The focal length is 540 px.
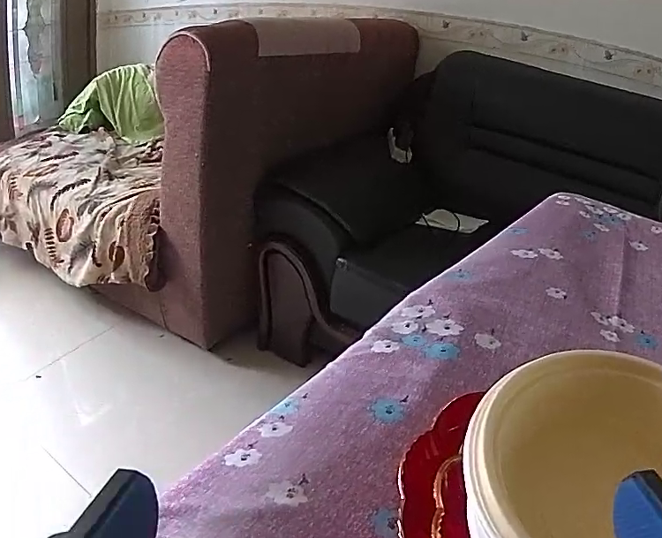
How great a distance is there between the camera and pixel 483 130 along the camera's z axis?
1.58 m

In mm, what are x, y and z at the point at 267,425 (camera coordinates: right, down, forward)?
(-41, 96, 325)

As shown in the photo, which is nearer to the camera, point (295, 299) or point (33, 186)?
point (295, 299)

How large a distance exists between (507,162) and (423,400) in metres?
1.34

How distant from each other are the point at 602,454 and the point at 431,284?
0.27 metres

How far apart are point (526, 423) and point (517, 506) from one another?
0.128 ft

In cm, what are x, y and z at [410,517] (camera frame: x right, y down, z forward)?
(3.4, 11.1, 22.3)

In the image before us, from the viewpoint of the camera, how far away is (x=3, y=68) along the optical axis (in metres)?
2.38

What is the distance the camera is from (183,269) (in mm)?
1462

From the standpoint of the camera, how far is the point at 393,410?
1.091ft

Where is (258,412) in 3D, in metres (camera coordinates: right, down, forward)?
(-0.198, 0.377, 1.408)

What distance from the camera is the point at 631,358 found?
23.8 centimetres

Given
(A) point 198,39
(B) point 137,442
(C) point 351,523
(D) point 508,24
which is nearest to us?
(C) point 351,523

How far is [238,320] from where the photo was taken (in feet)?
5.27

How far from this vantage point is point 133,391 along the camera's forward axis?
144.7 centimetres

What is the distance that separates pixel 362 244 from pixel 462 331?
0.97 metres

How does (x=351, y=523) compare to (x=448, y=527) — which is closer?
(x=448, y=527)

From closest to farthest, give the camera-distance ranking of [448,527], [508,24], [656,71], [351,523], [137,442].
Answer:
[448,527], [351,523], [137,442], [656,71], [508,24]

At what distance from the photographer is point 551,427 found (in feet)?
0.74

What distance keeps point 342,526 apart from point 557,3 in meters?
1.81

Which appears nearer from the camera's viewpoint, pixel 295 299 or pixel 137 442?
pixel 137 442

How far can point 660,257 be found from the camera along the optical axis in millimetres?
595

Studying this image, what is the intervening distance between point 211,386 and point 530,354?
1226 mm
